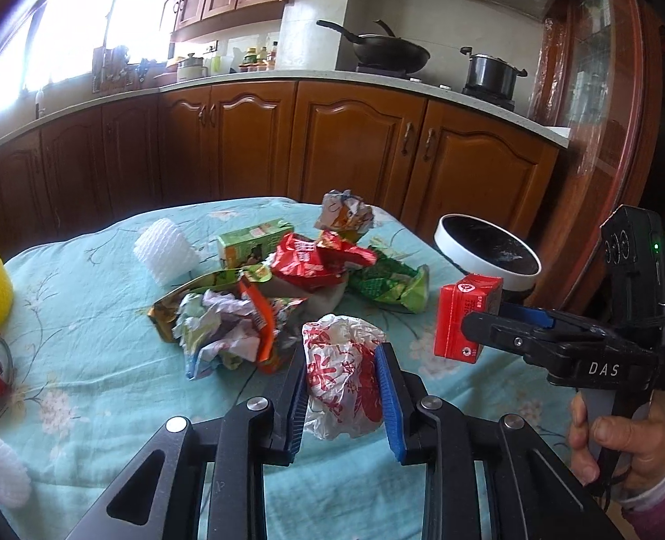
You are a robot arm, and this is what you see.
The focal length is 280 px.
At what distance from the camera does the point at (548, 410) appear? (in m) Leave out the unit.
0.180
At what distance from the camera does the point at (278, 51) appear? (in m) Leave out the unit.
1.022
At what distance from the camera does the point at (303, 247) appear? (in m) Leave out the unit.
0.237
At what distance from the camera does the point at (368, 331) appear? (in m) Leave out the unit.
0.131
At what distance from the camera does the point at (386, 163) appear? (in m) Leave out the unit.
0.862
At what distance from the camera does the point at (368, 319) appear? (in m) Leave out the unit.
0.273
